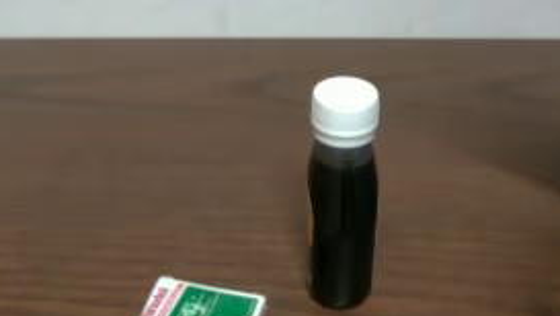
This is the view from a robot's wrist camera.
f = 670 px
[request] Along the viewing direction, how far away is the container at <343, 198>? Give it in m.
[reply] 0.301 m
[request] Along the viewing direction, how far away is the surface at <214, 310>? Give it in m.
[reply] 0.299 m
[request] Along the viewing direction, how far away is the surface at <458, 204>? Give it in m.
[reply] 0.405 m
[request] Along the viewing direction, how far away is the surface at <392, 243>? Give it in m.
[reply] 0.378 m
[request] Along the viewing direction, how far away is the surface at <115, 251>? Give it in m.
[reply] 0.377 m
